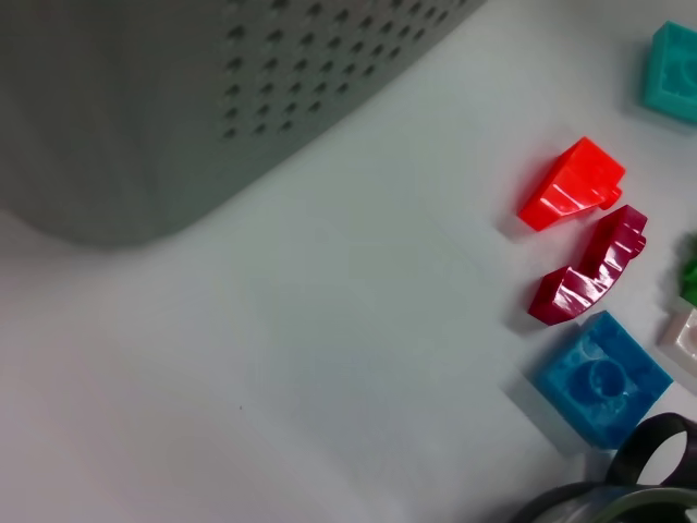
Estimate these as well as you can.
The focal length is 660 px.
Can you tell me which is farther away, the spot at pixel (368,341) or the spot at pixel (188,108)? the spot at pixel (368,341)
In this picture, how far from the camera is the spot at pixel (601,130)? about 247 millimetres
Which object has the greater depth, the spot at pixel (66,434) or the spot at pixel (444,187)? the spot at pixel (444,187)
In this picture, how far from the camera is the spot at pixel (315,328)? about 207 millimetres
